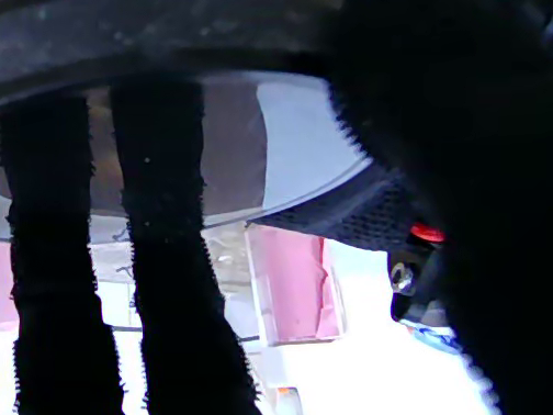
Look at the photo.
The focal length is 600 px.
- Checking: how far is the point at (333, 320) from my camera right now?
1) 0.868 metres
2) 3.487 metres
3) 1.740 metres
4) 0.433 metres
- 4
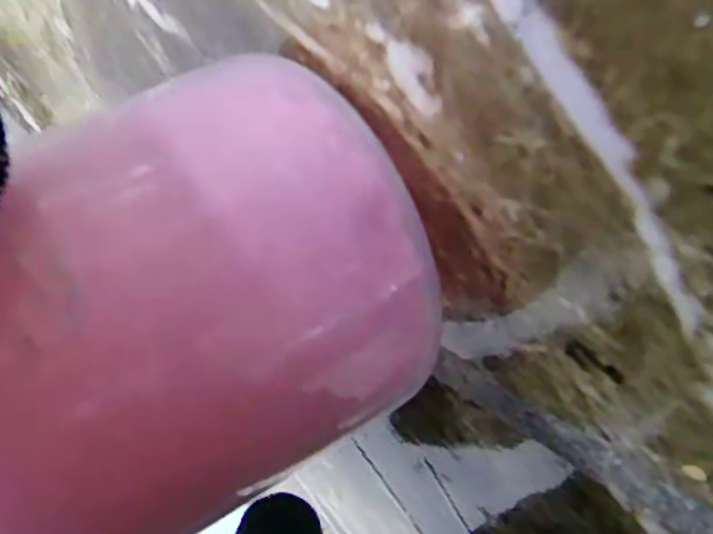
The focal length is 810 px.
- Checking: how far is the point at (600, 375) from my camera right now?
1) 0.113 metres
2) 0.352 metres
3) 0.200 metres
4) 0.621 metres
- 1
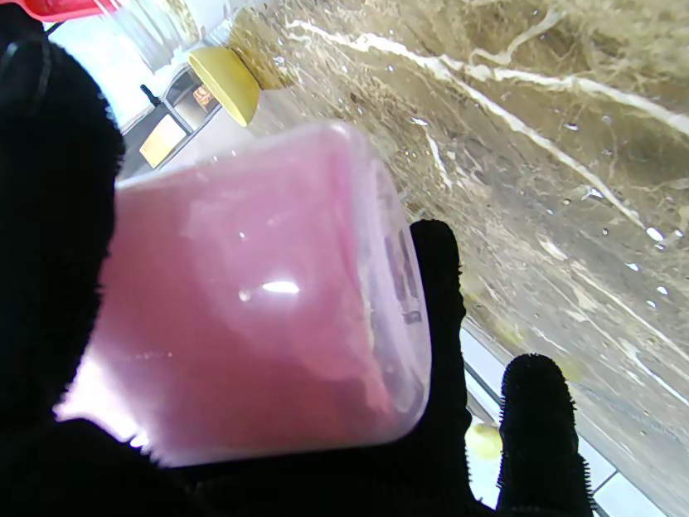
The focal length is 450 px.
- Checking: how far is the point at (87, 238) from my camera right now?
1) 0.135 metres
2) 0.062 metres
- 2
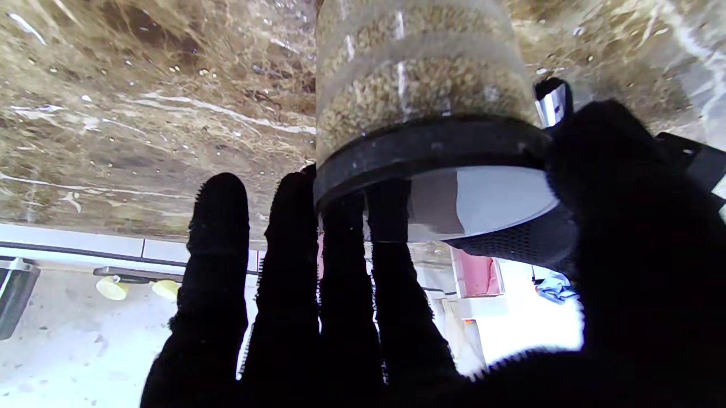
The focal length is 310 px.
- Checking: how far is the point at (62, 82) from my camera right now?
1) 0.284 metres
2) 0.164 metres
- 2
